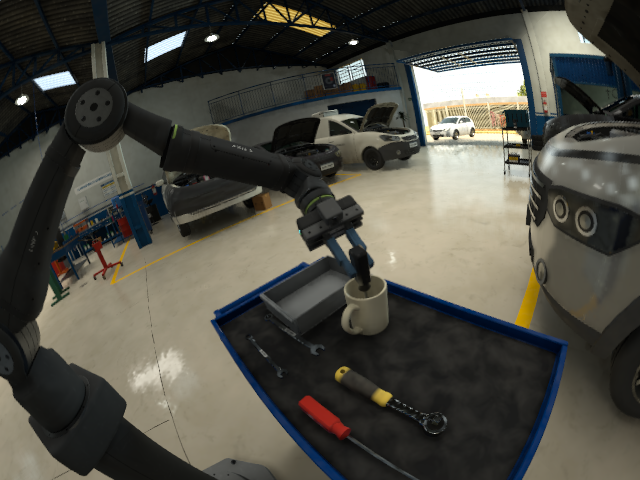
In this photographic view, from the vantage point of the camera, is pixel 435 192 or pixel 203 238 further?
pixel 203 238

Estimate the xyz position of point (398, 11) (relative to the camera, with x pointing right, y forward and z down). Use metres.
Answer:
(2.973, 6.266, -8.653)

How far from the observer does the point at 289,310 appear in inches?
22.76

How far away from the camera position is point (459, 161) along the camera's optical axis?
5.555m

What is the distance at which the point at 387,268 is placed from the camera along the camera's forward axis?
201.1cm

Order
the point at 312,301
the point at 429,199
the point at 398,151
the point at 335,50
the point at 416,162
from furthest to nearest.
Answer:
1. the point at 335,50
2. the point at 416,162
3. the point at 398,151
4. the point at 429,199
5. the point at 312,301

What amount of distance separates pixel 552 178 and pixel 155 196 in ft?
35.292

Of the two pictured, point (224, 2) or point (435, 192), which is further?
point (224, 2)

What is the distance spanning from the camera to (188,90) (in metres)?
8.051

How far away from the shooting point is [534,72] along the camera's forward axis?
4.839 m

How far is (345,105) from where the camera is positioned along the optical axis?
9.623 metres

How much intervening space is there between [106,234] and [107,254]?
3.020 metres

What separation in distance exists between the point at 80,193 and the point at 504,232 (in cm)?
1183.0

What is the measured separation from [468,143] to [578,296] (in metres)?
11.003

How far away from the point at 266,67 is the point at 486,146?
34.104ft

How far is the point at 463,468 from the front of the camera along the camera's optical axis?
0.584 feet

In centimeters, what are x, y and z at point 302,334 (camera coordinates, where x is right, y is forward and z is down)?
(-3.7, 49.5, 19.8)

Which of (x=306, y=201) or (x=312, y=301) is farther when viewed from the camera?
(x=312, y=301)

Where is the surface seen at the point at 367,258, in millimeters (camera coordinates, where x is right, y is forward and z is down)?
(72, 374, 28)

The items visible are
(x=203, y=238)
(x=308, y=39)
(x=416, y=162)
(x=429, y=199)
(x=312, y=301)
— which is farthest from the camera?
(x=308, y=39)

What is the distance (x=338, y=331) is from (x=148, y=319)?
7.841 ft

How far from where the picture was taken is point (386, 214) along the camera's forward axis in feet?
10.343

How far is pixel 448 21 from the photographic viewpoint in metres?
6.079
